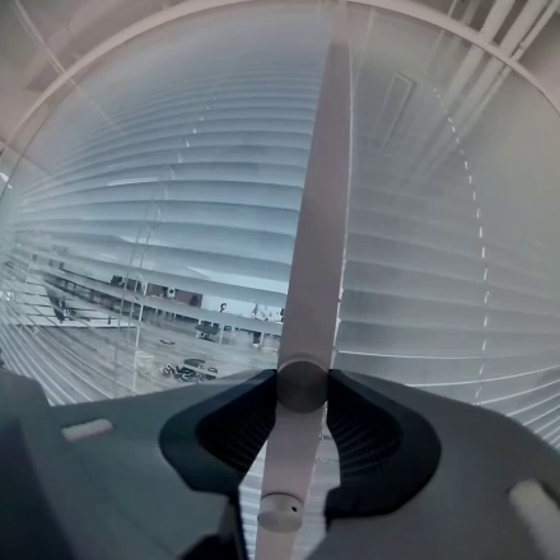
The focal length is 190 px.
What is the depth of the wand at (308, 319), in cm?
10.9
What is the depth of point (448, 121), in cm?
18.6
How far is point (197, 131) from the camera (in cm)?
18.4
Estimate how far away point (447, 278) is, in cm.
14.8
